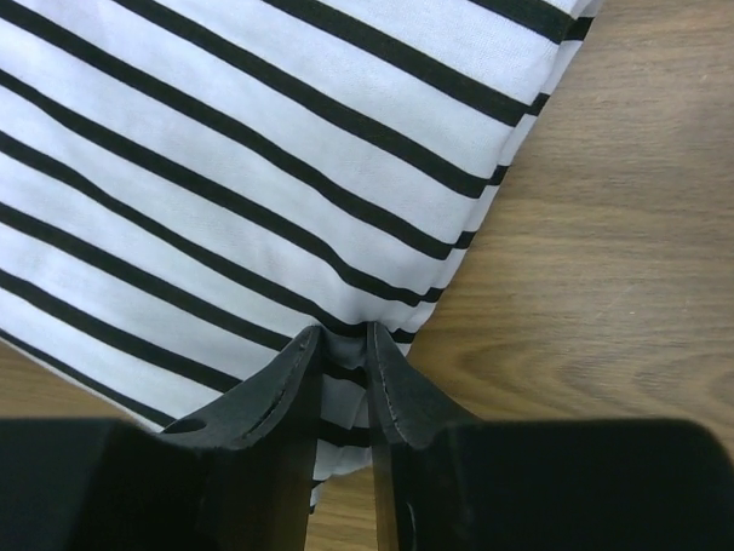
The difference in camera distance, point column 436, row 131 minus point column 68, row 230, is -3.2 centimeters.
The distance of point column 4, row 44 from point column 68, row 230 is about 5.7 centimeters.
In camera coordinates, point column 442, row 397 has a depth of 8.8 centimeters.
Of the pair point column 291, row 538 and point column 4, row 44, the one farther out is point column 4, row 44.
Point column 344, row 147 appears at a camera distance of 12.7 centimeters.
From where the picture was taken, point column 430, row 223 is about 12.7 centimeters away.
